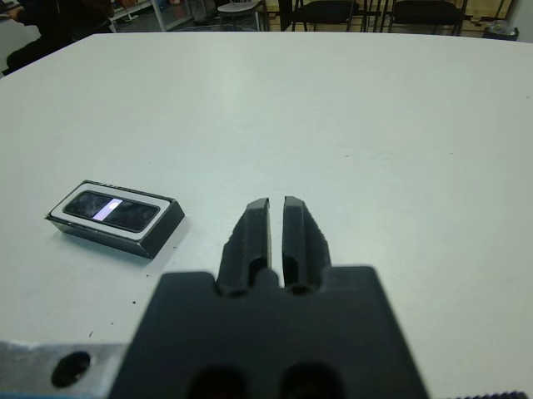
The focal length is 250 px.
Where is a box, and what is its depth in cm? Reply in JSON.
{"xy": [145, 241], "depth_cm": 18.8}
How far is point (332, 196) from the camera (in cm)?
22.9
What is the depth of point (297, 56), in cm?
46.0
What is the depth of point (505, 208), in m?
0.205
